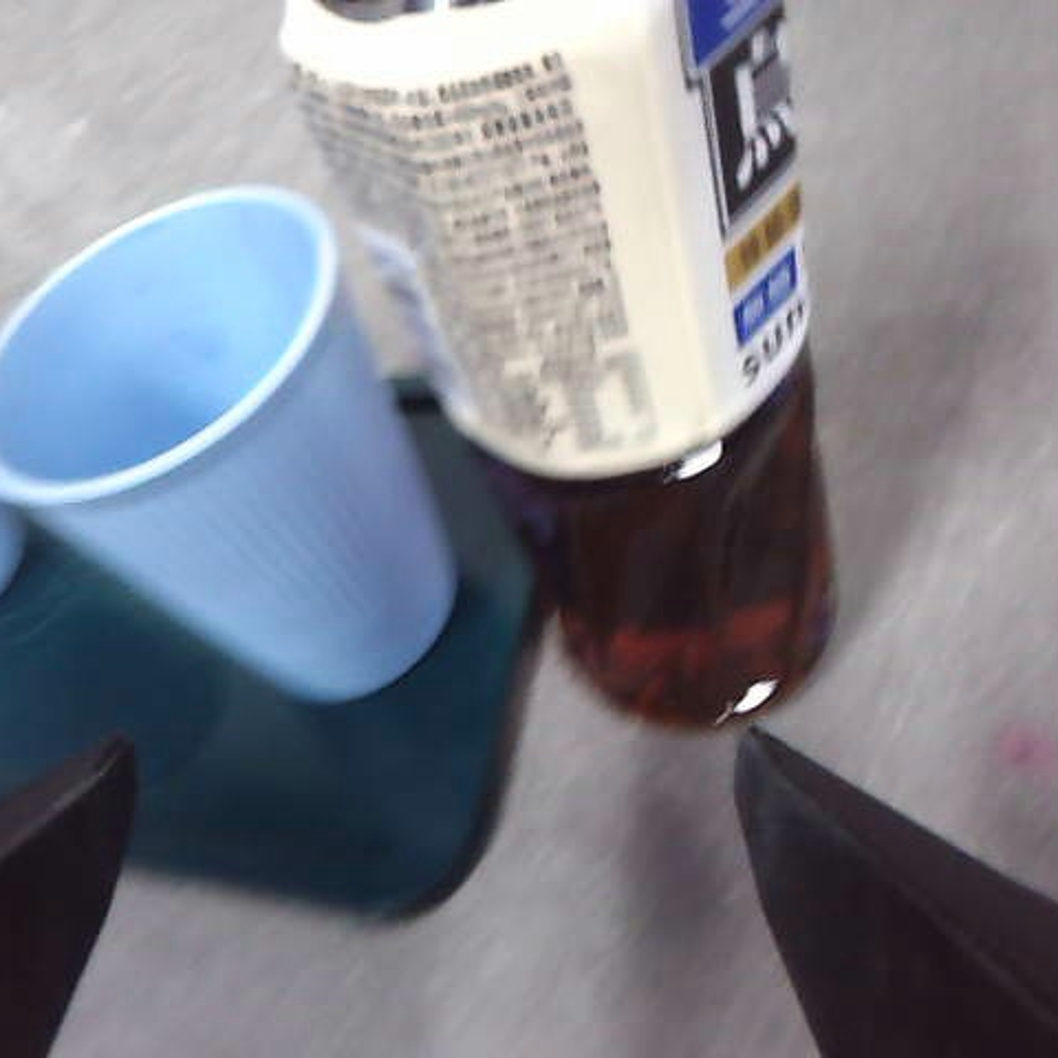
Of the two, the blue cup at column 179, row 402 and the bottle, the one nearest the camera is the bottle.
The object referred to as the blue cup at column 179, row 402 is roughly 0.114 m long.
